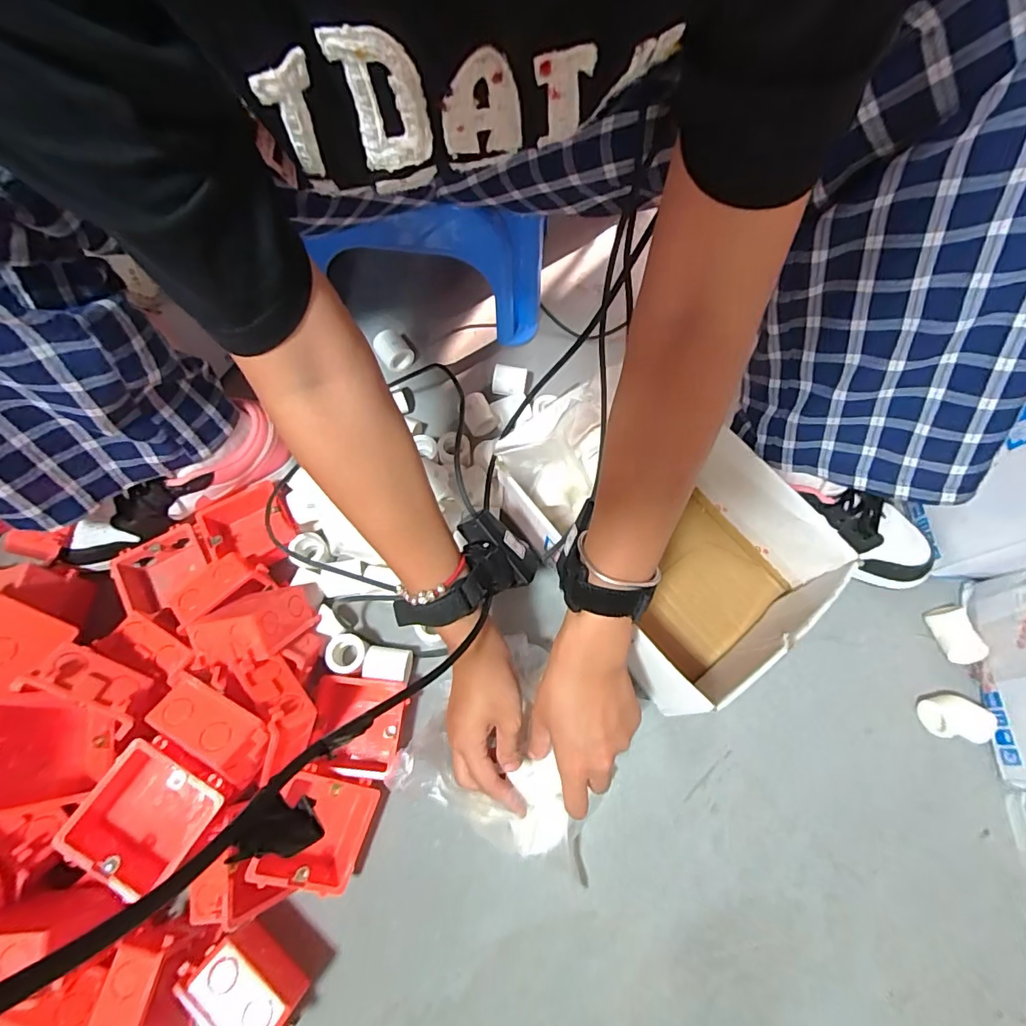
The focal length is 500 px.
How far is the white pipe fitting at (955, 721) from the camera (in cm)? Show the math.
Endpoints: (915, 710), (997, 723)
Real size ≈ 8.2 cm
Size in the image = sqrt((997 - 915)^2 + (723 - 710)^2) = 83 px
Distance = focal length * real size / size in the image = 500 * 8.2 / 83 = 49.4 cm
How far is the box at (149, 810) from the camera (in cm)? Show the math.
Endpoints: (184, 765), (95, 878)
Real size ≈ 10.7 cm
Size in the image = sqrt((184 - 95)^2 + (878 - 765)^2) = 144 px
Distance = focal length * real size / size in the image = 500 * 10.7 / 144 = 37.2 cm
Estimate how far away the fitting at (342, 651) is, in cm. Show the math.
Endpoints: (324, 653), (366, 653)
Real size ≈ 4.1 cm
Size in the image = 366 - 324 = 42 px
Distance = focal length * real size / size in the image = 500 * 4.1 / 42 = 48.8 cm
